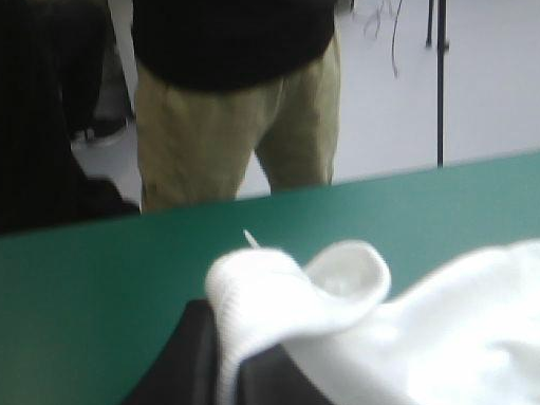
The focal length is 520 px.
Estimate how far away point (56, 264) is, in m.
0.72
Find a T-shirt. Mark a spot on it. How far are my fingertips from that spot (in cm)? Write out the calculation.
Where the fingertips would meet: at (225, 336), depth ≈ 12.0 cm
T-shirt: at (212, 30), depth ≈ 72.8 cm
Ahead = object depth - fingertip depth = 72.8 - 12.0 = 60.8 cm
Right of the fingertips ≈ -1.0 cm
Down from the fingertips ≈ -26.7 cm
Distance = sqrt(ahead^2 + right^2 + down^2) = sqrt(60.8^2 + (-1.0)^2 + (-26.7)^2) = 66.4 cm
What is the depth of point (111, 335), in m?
0.64
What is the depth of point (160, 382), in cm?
8.2
